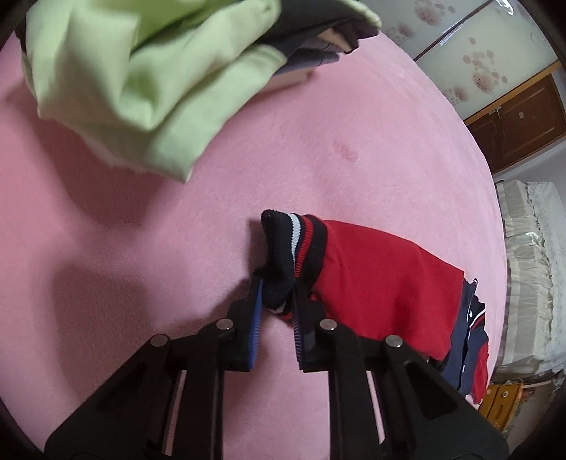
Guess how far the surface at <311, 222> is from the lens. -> I'd say 0.15 meters.
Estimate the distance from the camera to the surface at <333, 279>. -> 0.14 meters from the camera.
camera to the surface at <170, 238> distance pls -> Around 0.12 meters.
